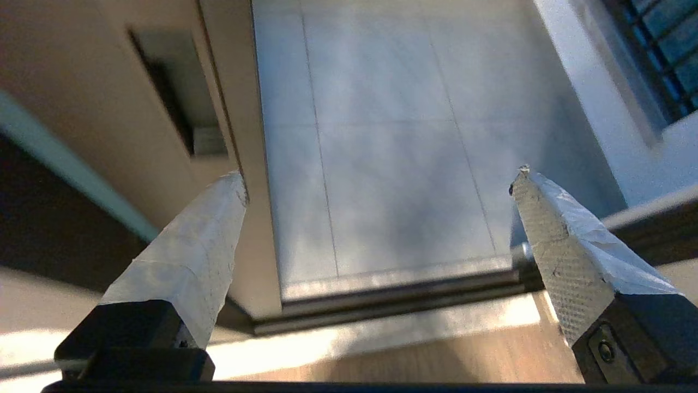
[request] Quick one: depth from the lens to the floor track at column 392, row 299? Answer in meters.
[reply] ~1.17 m
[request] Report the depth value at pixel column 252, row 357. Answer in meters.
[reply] ~1.05 m
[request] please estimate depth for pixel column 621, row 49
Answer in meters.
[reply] ~1.35 m
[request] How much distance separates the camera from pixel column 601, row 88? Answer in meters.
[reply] ~1.43 m
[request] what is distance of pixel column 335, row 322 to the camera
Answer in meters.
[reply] ~1.11 m
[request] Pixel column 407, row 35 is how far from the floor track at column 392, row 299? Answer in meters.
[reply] ~1.18 m
